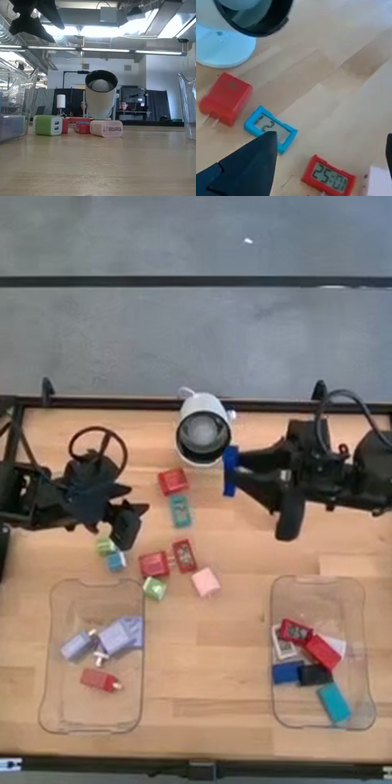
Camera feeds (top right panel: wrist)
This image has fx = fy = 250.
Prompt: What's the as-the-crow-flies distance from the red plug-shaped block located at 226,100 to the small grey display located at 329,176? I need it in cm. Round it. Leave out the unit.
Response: 16

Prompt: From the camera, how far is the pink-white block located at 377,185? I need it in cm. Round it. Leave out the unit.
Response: 32

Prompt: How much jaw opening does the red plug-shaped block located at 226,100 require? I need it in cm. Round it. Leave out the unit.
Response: 5

